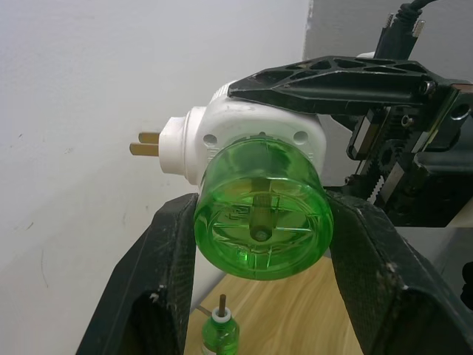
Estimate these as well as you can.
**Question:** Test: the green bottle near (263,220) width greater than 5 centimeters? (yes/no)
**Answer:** no

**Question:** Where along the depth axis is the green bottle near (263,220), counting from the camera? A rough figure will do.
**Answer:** 8 centimeters

